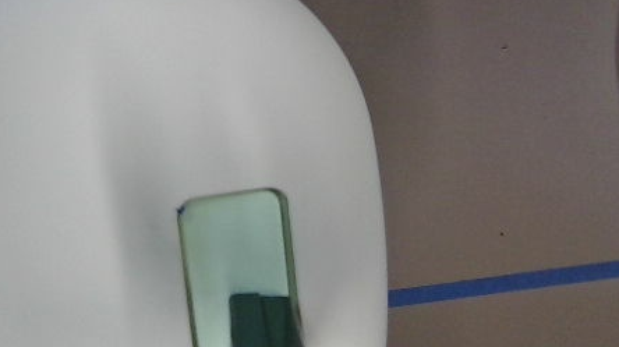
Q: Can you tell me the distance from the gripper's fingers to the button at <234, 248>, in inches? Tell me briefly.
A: From the fingertips, the distance to the button at <234, 248> comes to 1.1 in.
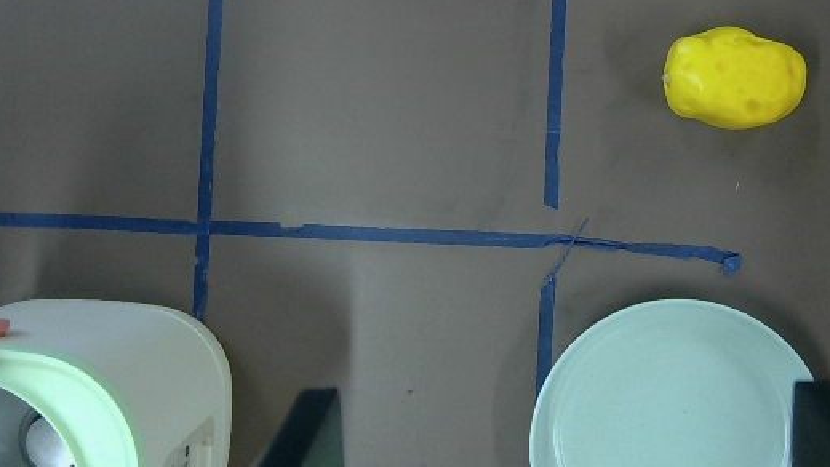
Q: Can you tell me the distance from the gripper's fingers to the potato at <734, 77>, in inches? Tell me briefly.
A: From the fingertips, the distance to the potato at <734, 77> comes to 13.3 in.
